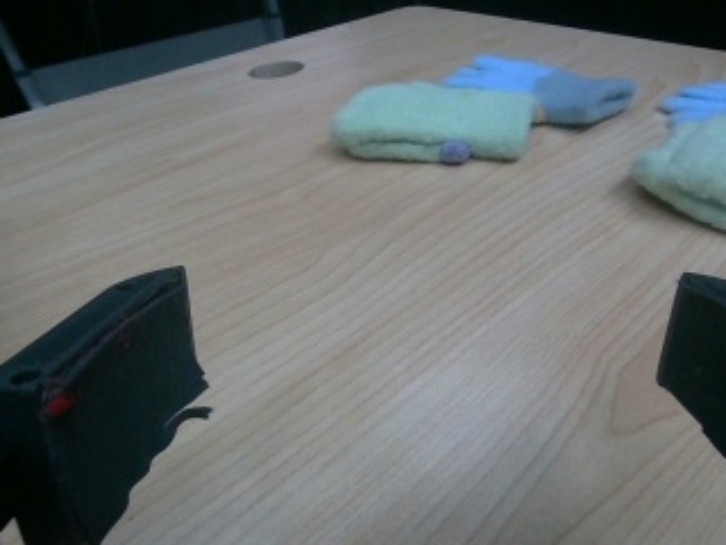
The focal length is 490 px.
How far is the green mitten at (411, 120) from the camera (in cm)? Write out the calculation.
Physical size ≈ 10.8 cm
Endpoints: (334, 117), (529, 127)
Apparent size = √((529 - 334)² + (127 - 117)²) = 195 px
Distance = focal length × physical size / apparent size = 490 × 10.8 / 195 = 27.1 cm
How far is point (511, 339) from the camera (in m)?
0.17
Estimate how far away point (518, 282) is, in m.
0.19
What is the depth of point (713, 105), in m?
0.29
